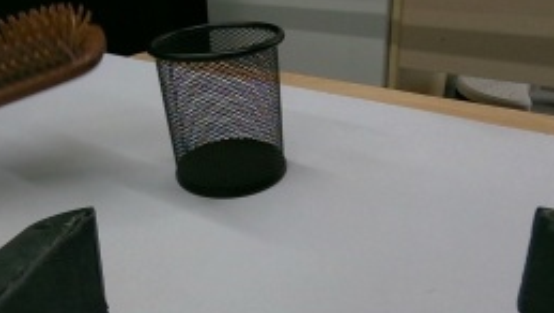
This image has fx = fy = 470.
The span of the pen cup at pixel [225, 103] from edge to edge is 7.7 cm.
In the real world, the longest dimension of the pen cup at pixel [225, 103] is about 12.6 cm.
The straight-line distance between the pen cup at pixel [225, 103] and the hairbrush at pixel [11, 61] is 15.4 cm.
